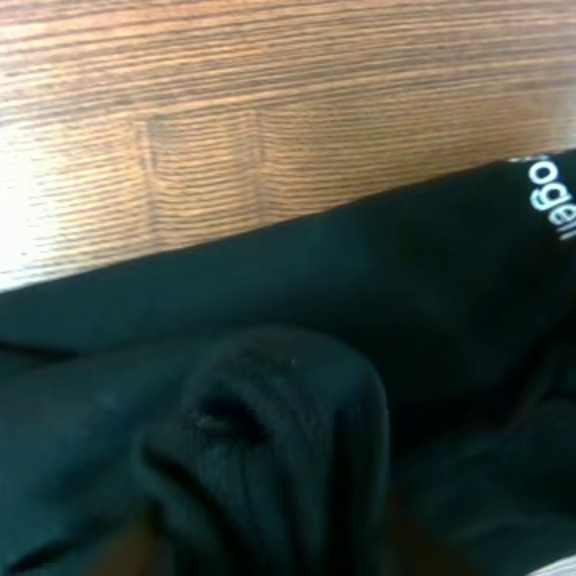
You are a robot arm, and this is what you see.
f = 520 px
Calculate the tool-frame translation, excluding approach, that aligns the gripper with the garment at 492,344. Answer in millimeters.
right: 74, down: 26
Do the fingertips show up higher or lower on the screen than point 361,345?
lower
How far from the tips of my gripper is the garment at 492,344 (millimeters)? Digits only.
115
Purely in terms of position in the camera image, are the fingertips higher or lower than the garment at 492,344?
lower
